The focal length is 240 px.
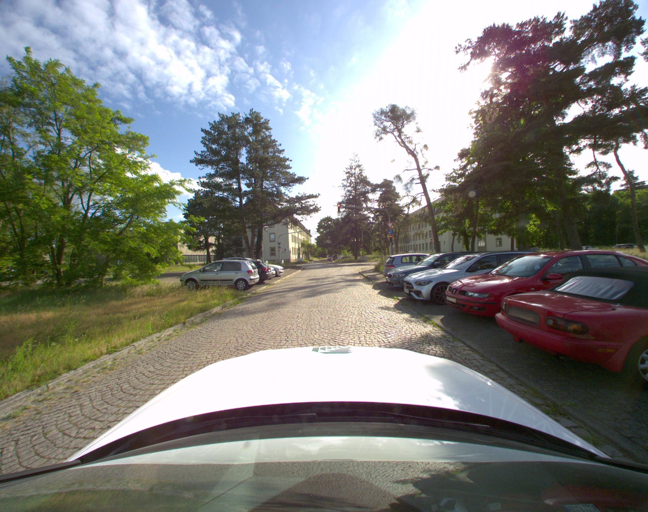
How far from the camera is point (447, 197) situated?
1373 centimetres

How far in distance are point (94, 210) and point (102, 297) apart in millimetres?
5920

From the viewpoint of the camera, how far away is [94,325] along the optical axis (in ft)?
19.7

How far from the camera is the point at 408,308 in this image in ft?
23.0

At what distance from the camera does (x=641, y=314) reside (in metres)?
2.66

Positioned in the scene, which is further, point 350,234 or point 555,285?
point 350,234

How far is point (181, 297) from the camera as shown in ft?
30.9

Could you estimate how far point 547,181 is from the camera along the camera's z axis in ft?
37.8

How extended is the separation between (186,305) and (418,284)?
7.23 metres

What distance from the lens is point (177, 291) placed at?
406 inches

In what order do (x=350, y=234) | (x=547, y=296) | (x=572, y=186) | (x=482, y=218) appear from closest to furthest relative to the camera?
(x=547, y=296)
(x=572, y=186)
(x=482, y=218)
(x=350, y=234)

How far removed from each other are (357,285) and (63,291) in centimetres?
1215

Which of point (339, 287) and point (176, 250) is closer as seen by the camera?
point (339, 287)

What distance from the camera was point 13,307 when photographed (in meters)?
7.61

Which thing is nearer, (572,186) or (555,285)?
(555,285)

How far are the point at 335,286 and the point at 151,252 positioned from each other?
10.3 m

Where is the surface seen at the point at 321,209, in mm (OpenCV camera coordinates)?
(-993, -5880, 32364)

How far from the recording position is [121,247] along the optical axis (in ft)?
30.4

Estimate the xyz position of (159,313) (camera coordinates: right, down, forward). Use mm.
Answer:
(-4468, 1525, 6414)

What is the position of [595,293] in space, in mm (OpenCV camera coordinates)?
(3863, 558, 3512)

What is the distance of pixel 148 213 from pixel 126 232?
9.89 feet

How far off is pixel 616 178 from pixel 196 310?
17.7 metres

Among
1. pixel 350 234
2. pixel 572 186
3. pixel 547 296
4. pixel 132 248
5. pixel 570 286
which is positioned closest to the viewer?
pixel 547 296
